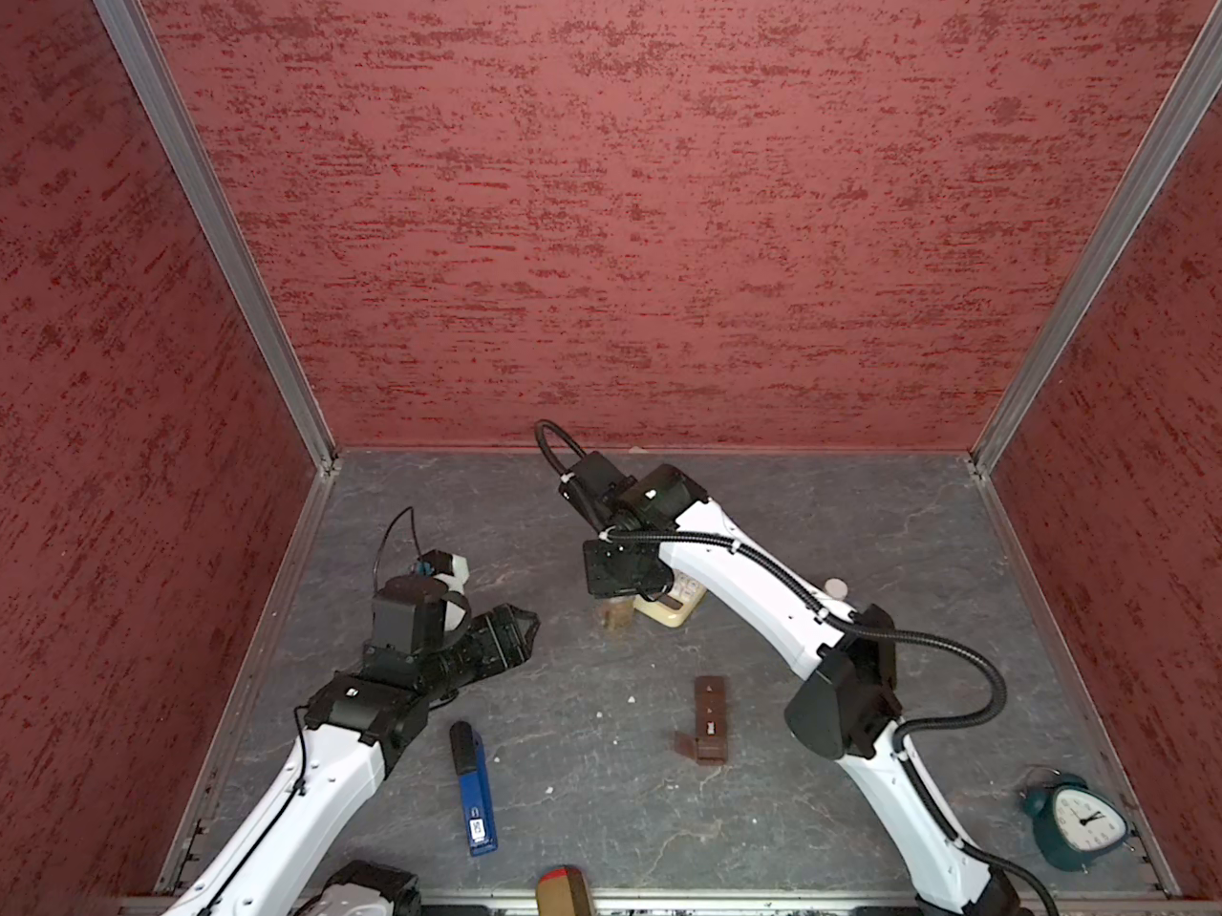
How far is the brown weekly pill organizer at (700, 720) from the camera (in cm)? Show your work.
Real span ≈ 11.4 cm
Opposite edges: (700, 676), (700, 764)
Apparent span = 764 − 676 = 88 px
Focal length ≈ 690 px
Depth = focal length × real span ÷ apparent span = 690 × 11.4 ÷ 88 = 89.4 cm
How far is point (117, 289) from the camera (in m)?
0.769
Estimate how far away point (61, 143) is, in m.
0.692
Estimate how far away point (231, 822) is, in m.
0.848
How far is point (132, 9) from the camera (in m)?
0.743
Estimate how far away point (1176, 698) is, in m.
0.845
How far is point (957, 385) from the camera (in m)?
1.155
